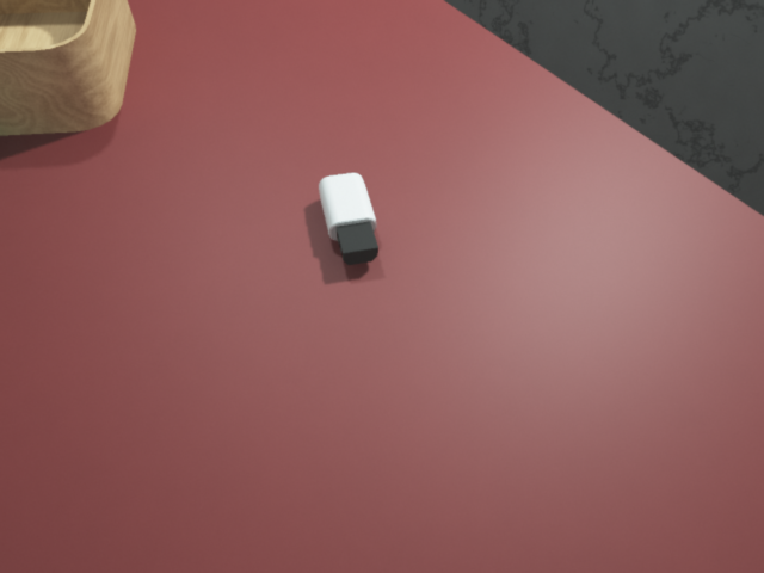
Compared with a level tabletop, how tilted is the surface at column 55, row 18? 1 deg
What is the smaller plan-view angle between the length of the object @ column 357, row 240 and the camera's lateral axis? 76 deg
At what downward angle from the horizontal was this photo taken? 55 deg
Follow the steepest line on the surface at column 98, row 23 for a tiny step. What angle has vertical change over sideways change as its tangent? 90 deg
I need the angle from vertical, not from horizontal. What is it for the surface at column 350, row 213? 89 deg
